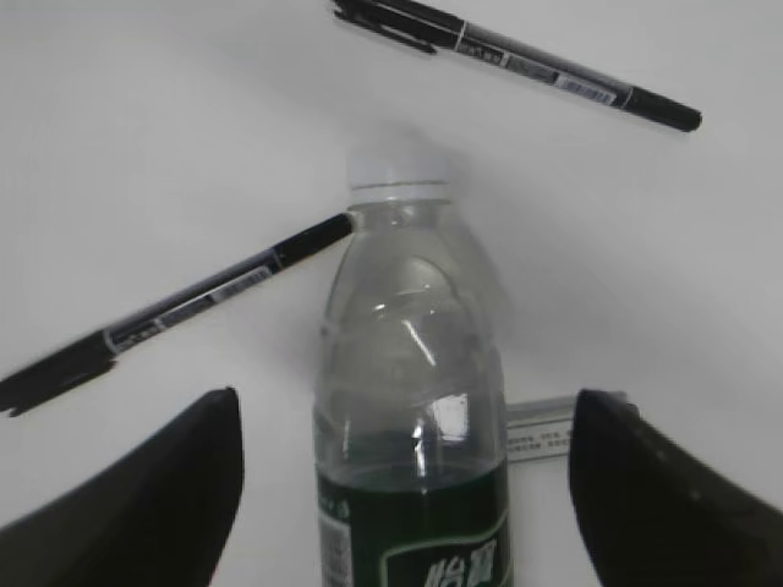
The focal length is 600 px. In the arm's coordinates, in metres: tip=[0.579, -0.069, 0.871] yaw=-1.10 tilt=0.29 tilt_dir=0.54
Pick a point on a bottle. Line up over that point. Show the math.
Bottle: pixel (389, 312)
Going straight down, the gripper lands at: (404, 340)
Gap right in the image ≈ -0.006 m
Gap up in the image ≈ 0.009 m
Image right, in the arm's axes = (cos(yaw), sin(yaw)) = (cos(-1.10), sin(-1.10)) = (0.454, -0.891)
Image up, in the arm's axes = (-sin(yaw), cos(yaw)) = (0.891, 0.454)
Move = gap right * image right + gap up * image up = -0.006 * (0.454, -0.891) + 0.009 * (0.891, 0.454) = (0.005, 0.009) m
Target = tip + move = (0.579, -0.069) + (0.005, 0.009) = (0.584, -0.060) m
Distance to move = sqrt(0.005^2 + 0.009^2) = 0.010 m
Already lined up (within 0.02 m)? 0.010 < 0.02, so yes
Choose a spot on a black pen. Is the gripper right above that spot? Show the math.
Black pen: pixel (411, 23)
Going straight down, the gripper lands at: (404, 340)
Gap right in the image ≈ 0.001 m
Gap up in the image ≈ 0.110 m
Image right, in the arm's axes = (cos(yaw), sin(yaw)) = (cos(-1.10), sin(-1.10)) = (0.454, -0.891)
Image up, in the arm's axes = (-sin(yaw), cos(yaw)) = (0.891, 0.454)
Move = gap right * image right + gap up * image up = 0.001 * (0.454, -0.891) + 0.110 * (0.891, 0.454) = (0.098, 0.049) m
Target = tip + move = (0.579, -0.069) + (0.098, 0.049) = (0.677, -0.020) m
Distance to move = sqrt(0.098^2 + 0.049^2) = 0.110 m
Lined up (within 0.02 m)? 0.110 >= 0.02, so no
